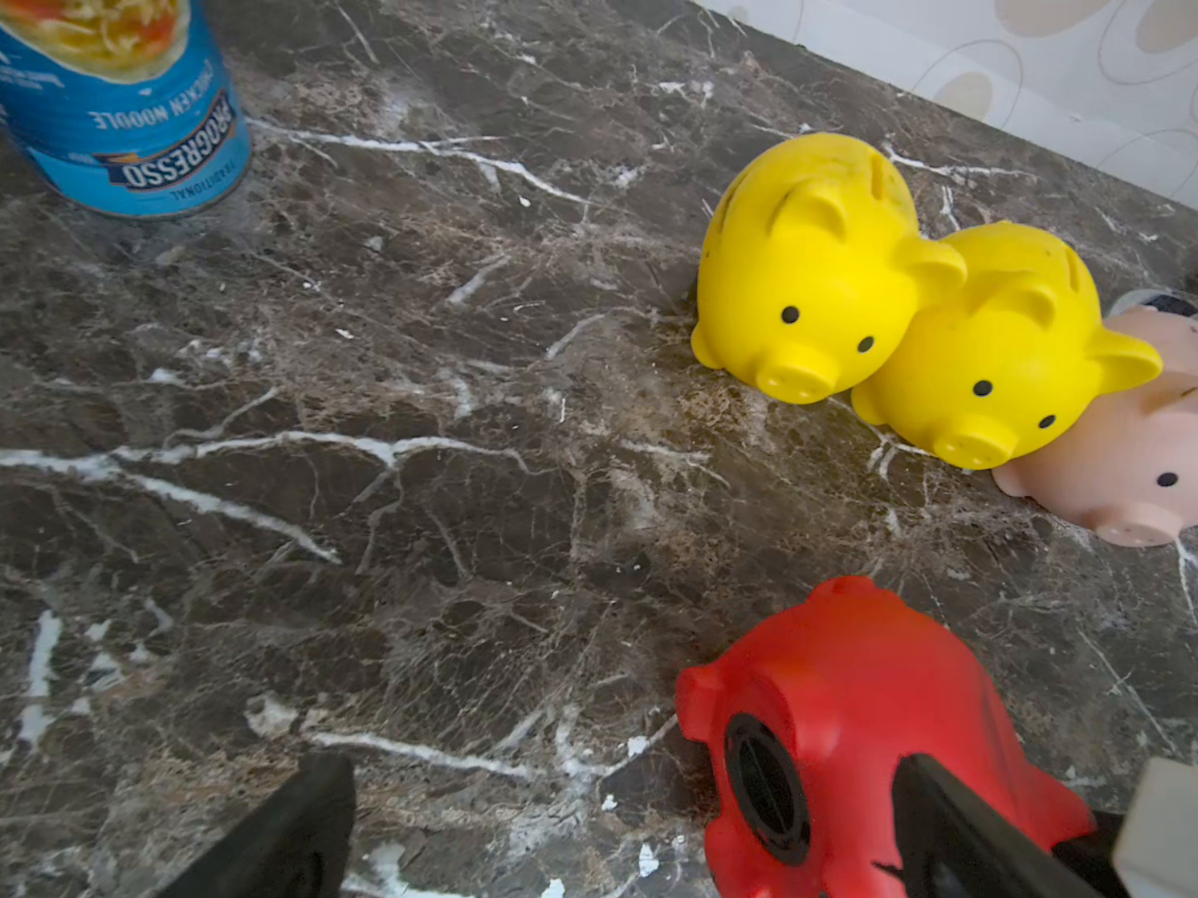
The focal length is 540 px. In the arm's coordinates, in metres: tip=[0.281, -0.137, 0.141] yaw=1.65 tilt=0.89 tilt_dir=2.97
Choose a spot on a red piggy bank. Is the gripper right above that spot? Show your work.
Red piggy bank: at (847, 687)
Where the gripper would land: (520, 746)
Error right in the picture ~ 0.083 m
Error up in the picture ~ 0.018 m
Picture right, in the arm's axes = (cos(yaw), sin(yaw)) = (cos(1.65), sin(1.65)) = (-0.079, 0.997)
Picture up, in the arm's axes = (-sin(yaw), cos(yaw)) = (-0.997, -0.079)
Move = error right * picture right + error up * picture up = 0.083 * (-0.079, 0.997) + 0.018 * (-0.997, -0.079) = (-0.025, 0.081) m
Target = tip + move = (0.281, -0.137) + (-0.025, 0.081) = (0.256, -0.056) m
Distance to move = sqrt((-0.025)**2 + 0.081**2) = 0.085 m
Lined up (within 0.02 m)? 0.085 >= 0.02, so no
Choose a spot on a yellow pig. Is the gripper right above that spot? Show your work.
Yellow pig: at (821, 269)
Where the gripper would land: (520, 746)
Error right in the picture ~ 0.098 m
Error up in the picture ~ 0.168 m
Picture right, in the arm's axes = (cos(yaw), sin(yaw)) = (cos(1.65), sin(1.65)) = (-0.079, 0.997)
Picture up, in the arm's axes = (-sin(yaw), cos(yaw)) = (-0.997, -0.079)
Move = error right * picture right + error up * picture up = 0.098 * (-0.079, 0.997) + 0.168 * (-0.997, -0.079) = (-0.175, 0.084) m
Target = tip + move = (0.281, -0.137) + (-0.175, 0.084) = (0.106, -0.053) m
Distance to move = sqrt((-0.175)**2 + 0.084**2) = 0.194 m
Lined up (within 0.02 m)? 0.194 >= 0.02, so no
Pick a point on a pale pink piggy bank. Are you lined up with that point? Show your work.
Pale pink piggy bank: at (1168, 449)
Where the gripper would land: (520, 746)
Error right in the picture ~ 0.285 m
Error up in the picture ~ 0.119 m
Picture right, in the arm's axes = (cos(yaw), sin(yaw)) = (cos(1.65), sin(1.65)) = (-0.079, 0.997)
Picture up, in the arm's axes = (-sin(yaw), cos(yaw)) = (-0.997, -0.079)
Move = error right * picture right + error up * picture up = 0.285 * (-0.079, 0.997) + 0.119 * (-0.997, -0.079) = (-0.141, 0.275) m
Target = tip + move = (0.281, -0.137) + (-0.141, 0.275) = (0.140, 0.138) m
Distance to move = sqrt((-0.141)**2 + 0.275**2) = 0.309 m
Lined up (within 0.02 m)? 0.309 >= 0.02, so no
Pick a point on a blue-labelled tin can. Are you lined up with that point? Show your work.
Blue-labelled tin can: at (103, 78)
Where the gripper would land: (520, 746)
Error right in the picture ~ -0.166 m
Error up in the picture ~ 0.204 m
Picture right, in the arm's axes = (cos(yaw), sin(yaw)) = (cos(1.65), sin(1.65)) = (-0.079, 0.997)
Picture up, in the arm's axes = (-sin(yaw), cos(yaw)) = (-0.997, -0.079)
Move = error right * picture right + error up * picture up = -0.166 * (-0.079, 0.997) + 0.204 * (-0.997, -0.079) = (-0.190, -0.182) m
Target = tip + move = (0.281, -0.137) + (-0.190, -0.182) = (0.091, -0.319) m
Distance to move = sqrt((-0.190)**2 + (-0.182)**2) = 0.263 m
Lined up (within 0.02 m)? 0.263 >= 0.02, so no
